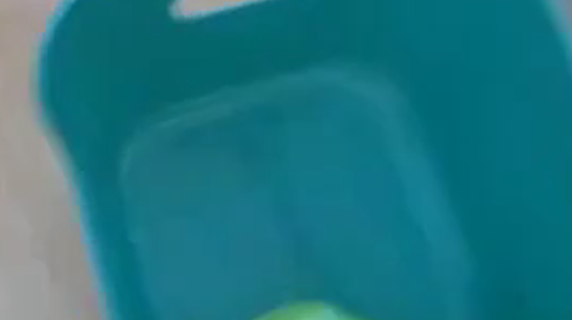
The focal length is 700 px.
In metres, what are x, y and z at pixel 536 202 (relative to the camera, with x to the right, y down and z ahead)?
(0.054, 0.010, 0.166)

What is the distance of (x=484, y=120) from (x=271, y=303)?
6.7cm

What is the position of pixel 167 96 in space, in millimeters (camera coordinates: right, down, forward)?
(-32, -17, 187)

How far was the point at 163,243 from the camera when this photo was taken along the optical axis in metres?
0.183

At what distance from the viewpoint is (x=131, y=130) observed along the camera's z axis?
0.611 ft

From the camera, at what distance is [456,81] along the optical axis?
18.0 centimetres

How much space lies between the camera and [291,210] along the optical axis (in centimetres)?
19.0

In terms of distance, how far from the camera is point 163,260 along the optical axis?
0.181 metres

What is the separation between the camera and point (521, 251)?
0.174m

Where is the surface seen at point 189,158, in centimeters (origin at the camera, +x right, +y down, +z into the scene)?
(-2.6, 0.0, 19.0)

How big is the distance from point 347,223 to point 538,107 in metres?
0.055

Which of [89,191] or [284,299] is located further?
[284,299]

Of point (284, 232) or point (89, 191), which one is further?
point (284, 232)

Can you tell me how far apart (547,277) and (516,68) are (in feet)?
0.154

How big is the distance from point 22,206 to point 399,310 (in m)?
0.104

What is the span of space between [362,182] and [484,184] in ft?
0.100

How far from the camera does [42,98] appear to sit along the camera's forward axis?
0.136 meters

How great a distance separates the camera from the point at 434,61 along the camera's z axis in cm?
18.3

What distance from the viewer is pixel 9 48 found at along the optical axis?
0.196m
